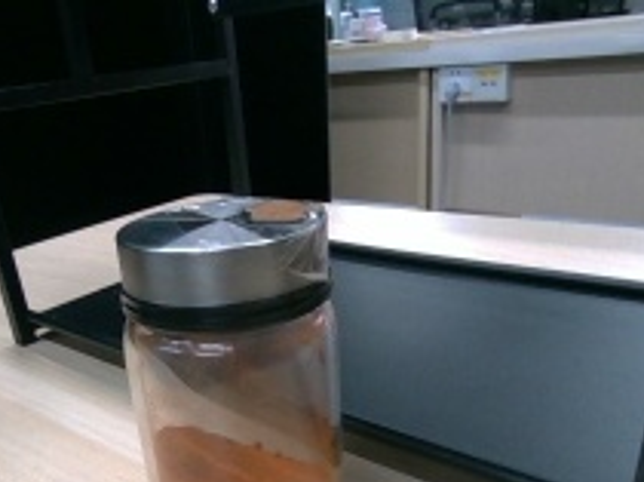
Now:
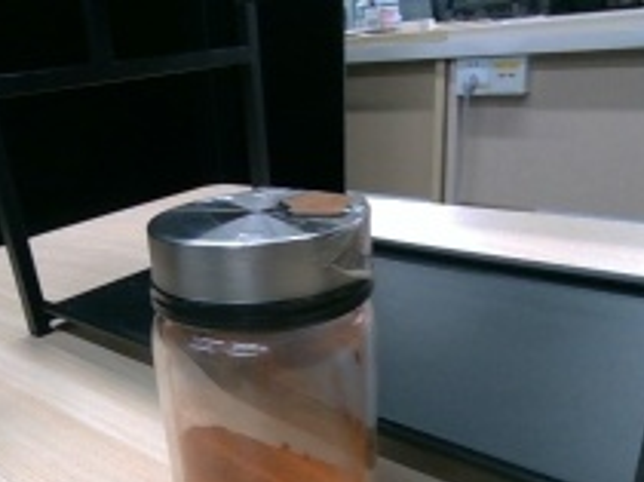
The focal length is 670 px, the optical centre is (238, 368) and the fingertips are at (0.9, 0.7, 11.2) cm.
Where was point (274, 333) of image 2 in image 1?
[237, 333]
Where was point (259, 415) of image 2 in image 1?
[228, 415]
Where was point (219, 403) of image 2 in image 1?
[190, 403]
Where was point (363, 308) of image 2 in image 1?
[323, 309]
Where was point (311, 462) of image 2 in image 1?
[281, 459]
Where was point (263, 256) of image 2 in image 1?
[224, 261]
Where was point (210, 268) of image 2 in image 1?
[174, 274]
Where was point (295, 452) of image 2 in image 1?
[267, 451]
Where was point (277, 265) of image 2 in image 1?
[237, 269]
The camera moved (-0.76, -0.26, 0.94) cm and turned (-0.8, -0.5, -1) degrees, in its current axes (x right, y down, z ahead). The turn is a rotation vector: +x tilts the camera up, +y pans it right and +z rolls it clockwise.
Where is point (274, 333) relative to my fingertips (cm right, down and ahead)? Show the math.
Same point in image 1: (237, 333)
Lens distortion: small
Corrected for the turn = (237, 333) rotated by (0.8, 0.5, 1) degrees = (244, 324)
Disparity in x = 244 - 274 = -30 px
Pixels from centre = 244 - 238 = 6 px
Depth = (focal length * move right - pixels from centre * move ahead) / disparity = (670 * (-0.76) - 6 * 0.94) / (-30) = (-509.2 - 5.64) / (-30) = -514.84 / (-30) = 17.2 cm
Right of the camera = (x - centre x) * depth / focal length = (274 - 238) * 17.2 / 670 = 0.9 cm
Down from the camera = (y - centre y) * depth / focal length = (333 - 368) * 17.2 / 670 = -0.9 cm
From the fingertips = (right, down, depth) - fingertips = (0.9, -0.9, 17.2) - (0.9, 0.7, 11.2) = (0.0, -1.6, 6.0) cm
Is that point where the fingertips would close? no
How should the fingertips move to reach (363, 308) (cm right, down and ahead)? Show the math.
Same point in image 1: (323, 309)
Lens distortion: small
Corrected for the turn = (323, 309) rotated by (0.8, 0.5, 1) degrees = (330, 301)
Disparity in x = 330 - 363 = -33 px
Pixels from centre = 330 - 238 = 92 px
Depth = (focal length * move right - pixels from centre * move ahead) / disparity = (670 * (-0.76) - 92 * 0.94) / (-33) = (-509.2 - 86.48) / (-33) = -595.68 / (-33) = 18.1 cm
Right of the camera = (x - centre x) * depth / focal length = (363 - 238) * 18.1 / 670 = 3.4 cm
Down from the camera = (y - centre y) * depth / focal length = (308 - 368) * 18.1 / 670 = -1.6 cm
From the fingertips = (right, down, depth) - fingertips = (3.4, -1.6, 18.1) - (0.9, 0.7, 11.2) = (2.5, -2.3, 6.9) cm
Is that point where the fingertips would close? no
